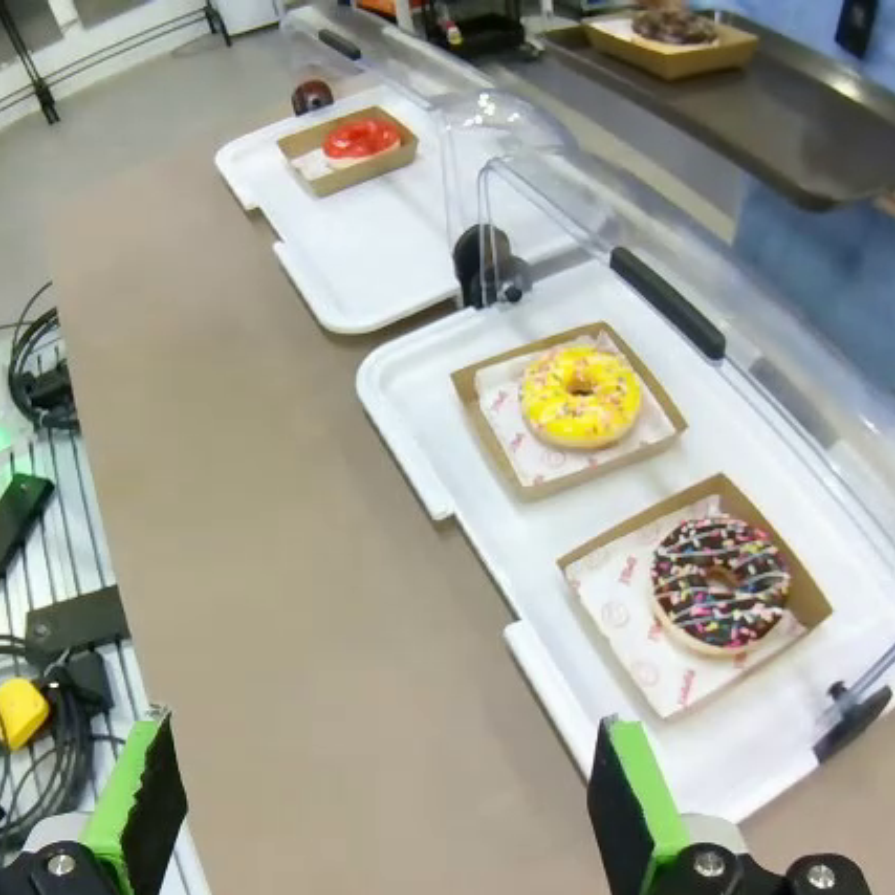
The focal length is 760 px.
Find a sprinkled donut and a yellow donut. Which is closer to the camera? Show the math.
Sprinkled donut: pixel (719, 575), depth: about 43.7 cm
Yellow donut: pixel (581, 393), depth: about 57.5 cm
Compare the depths: 43.7 < 57.5
Answer: sprinkled donut
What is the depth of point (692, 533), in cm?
45.4
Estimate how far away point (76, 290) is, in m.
0.83
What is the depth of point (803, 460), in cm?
32.4
